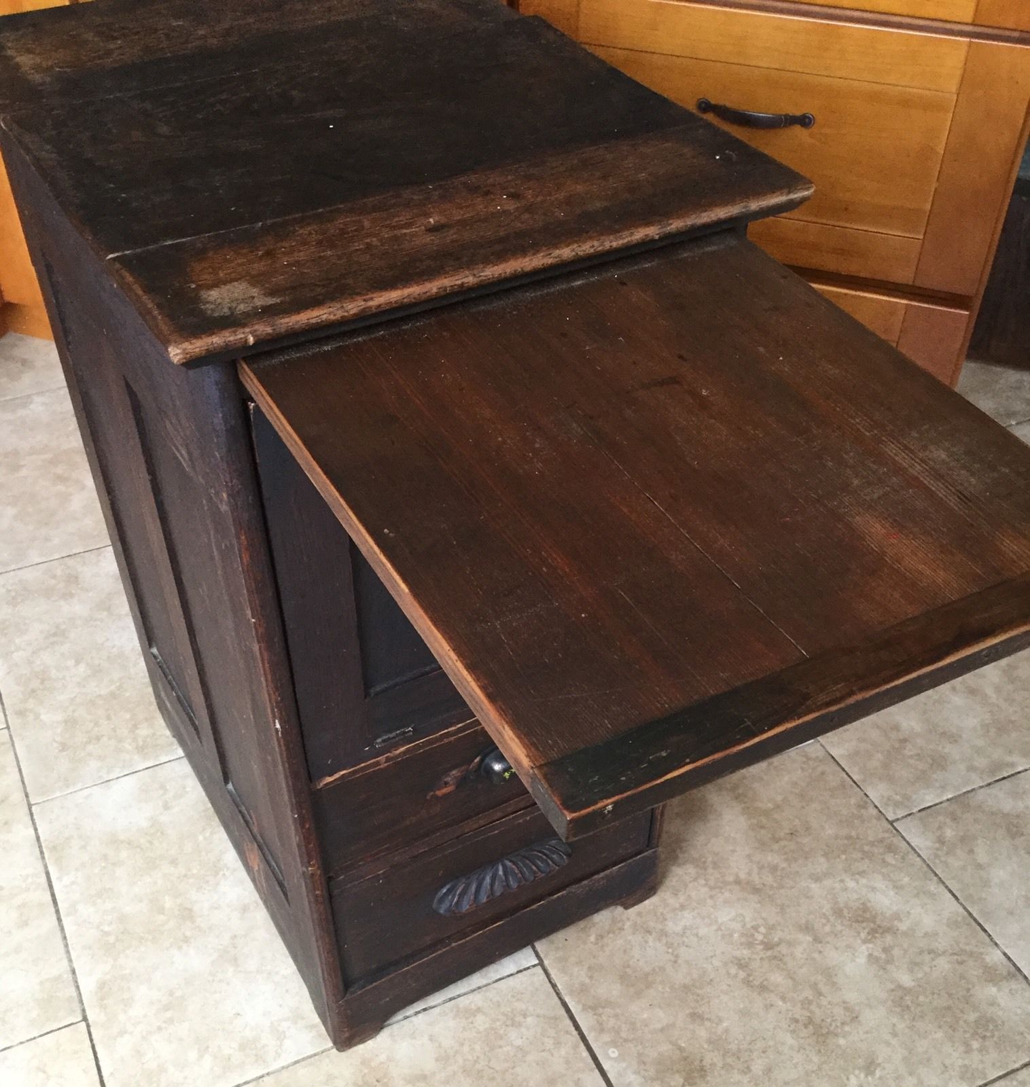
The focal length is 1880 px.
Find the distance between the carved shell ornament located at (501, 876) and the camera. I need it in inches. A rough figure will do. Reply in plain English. Measured from the camera, the carved shell ornament located at (501, 876) is 70 inches away.
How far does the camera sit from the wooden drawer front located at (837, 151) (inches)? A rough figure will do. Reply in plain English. From where the picture was taken, the wooden drawer front located at (837, 151) is about 75 inches away.
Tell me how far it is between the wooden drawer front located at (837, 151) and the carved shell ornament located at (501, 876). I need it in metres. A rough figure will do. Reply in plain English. A string stretched from the wooden drawer front located at (837, 151) to the carved shell ornament located at (501, 876) would measure 0.80 metres.
